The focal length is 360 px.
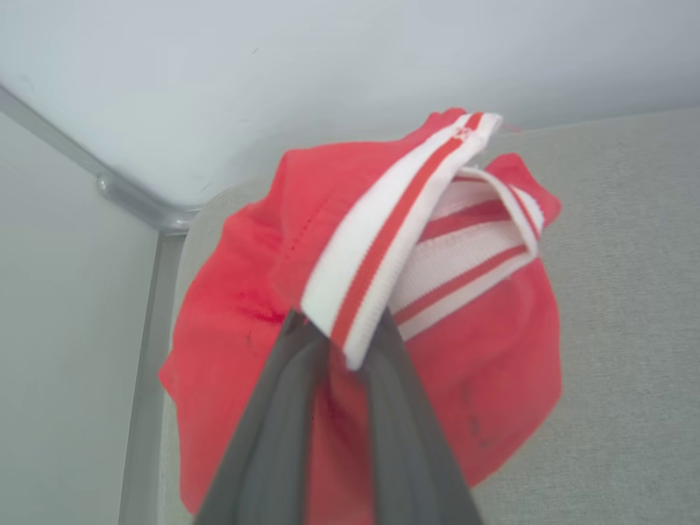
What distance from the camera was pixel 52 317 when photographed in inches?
19.39

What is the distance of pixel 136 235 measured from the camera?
0.678 m

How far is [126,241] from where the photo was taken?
2.136 ft

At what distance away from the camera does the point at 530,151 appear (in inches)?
14.70

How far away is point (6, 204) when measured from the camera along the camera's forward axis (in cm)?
44.4

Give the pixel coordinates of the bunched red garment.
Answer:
(495, 351)

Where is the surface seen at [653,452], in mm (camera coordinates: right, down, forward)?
(224, 141, 254)

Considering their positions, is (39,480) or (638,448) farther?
(39,480)

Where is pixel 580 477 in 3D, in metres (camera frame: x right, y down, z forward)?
(0.168, 0.158, 0.257)

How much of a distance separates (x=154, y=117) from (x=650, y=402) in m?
0.665

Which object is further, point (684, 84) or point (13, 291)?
point (684, 84)

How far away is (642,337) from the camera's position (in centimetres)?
28.1

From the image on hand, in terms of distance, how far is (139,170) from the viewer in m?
0.637

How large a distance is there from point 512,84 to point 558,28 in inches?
3.47

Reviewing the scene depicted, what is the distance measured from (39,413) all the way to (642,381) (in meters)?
0.661

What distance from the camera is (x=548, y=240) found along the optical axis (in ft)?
1.063

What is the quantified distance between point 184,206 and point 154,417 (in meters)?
0.406

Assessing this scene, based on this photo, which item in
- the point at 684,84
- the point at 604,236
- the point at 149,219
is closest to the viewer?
the point at 604,236
